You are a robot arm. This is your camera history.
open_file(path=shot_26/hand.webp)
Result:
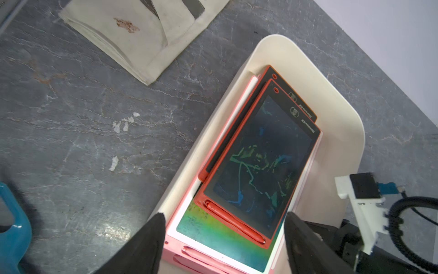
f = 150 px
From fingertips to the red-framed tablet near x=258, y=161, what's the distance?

13.8 cm

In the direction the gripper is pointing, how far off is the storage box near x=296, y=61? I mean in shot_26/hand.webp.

19.3 cm

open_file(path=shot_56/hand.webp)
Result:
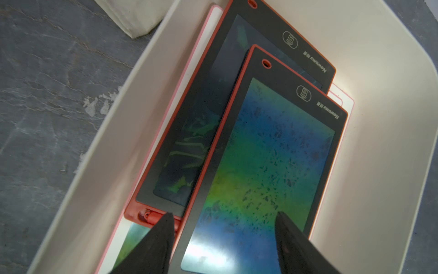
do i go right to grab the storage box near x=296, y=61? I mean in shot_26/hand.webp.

yes

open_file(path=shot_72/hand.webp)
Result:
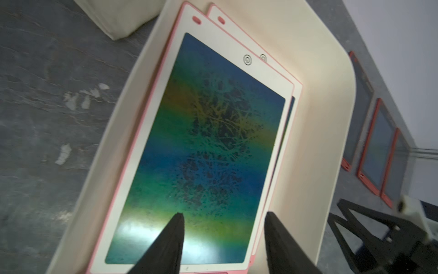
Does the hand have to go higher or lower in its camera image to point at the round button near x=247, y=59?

up

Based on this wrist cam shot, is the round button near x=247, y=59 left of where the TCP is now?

no

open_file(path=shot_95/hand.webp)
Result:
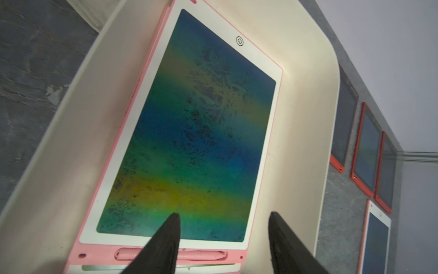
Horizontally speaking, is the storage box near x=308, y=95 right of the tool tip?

yes

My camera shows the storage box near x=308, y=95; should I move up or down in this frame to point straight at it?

up

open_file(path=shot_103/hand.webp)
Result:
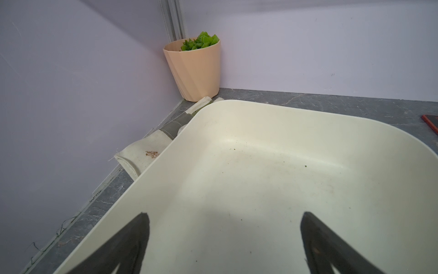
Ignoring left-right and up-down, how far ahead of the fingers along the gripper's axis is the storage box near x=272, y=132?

15.5 cm

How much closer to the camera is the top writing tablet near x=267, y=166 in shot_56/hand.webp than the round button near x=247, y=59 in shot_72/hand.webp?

5.2 cm

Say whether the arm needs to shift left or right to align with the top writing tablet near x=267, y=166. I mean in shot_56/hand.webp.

right

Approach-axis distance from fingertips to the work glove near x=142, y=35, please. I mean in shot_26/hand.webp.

19.7 cm

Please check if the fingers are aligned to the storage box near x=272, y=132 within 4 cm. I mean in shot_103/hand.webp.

no

